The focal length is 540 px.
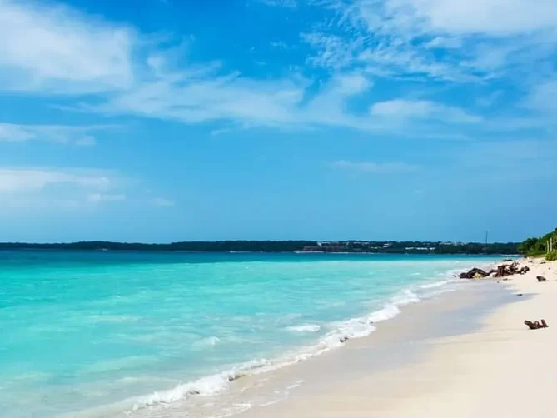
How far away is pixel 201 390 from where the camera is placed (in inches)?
293

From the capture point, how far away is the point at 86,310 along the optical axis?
1780 centimetres

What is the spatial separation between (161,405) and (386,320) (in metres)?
8.80

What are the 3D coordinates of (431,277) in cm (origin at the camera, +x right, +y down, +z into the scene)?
(1101, 495, 3910)

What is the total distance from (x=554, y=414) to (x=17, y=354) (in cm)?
926

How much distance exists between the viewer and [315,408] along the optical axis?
622cm

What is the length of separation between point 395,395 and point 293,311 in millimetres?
10572

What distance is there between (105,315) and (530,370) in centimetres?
1252

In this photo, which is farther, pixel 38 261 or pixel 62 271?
pixel 38 261

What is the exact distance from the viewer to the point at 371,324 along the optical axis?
13.8 meters

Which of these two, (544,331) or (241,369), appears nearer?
(241,369)

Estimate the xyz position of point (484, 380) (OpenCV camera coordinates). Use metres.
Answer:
(2.62, 2.18, 6.94)

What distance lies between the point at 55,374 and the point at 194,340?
3.38 m

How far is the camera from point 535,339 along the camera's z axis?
9738 millimetres

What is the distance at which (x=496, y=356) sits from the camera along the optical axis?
8476 millimetres

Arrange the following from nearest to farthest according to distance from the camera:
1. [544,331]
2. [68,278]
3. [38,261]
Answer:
[544,331] → [68,278] → [38,261]

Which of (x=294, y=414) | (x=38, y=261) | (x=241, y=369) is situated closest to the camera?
(x=294, y=414)

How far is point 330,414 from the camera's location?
5.94 m

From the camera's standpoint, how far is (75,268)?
5359 cm

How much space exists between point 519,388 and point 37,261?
7599cm

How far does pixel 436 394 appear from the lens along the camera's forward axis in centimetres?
642

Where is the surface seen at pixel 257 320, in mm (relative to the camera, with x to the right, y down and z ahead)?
(-569, 3054, 14709)

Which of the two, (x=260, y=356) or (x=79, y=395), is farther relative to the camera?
(x=260, y=356)
